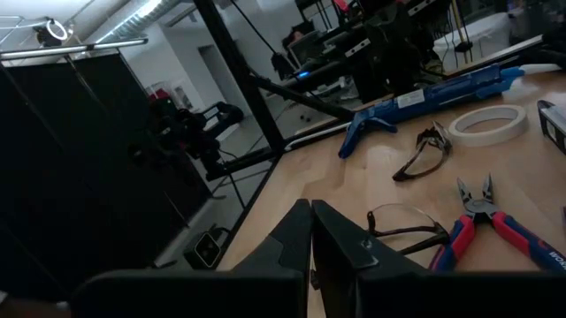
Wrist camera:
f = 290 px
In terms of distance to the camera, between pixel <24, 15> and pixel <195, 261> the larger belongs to pixel <24, 15>.
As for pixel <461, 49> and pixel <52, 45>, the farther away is pixel <52, 45>.
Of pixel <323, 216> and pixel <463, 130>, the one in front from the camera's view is pixel <323, 216>.
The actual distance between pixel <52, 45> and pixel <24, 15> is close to 0.50 m.
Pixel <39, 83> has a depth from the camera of 2.20 m.
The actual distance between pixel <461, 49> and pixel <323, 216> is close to 1.63 m.
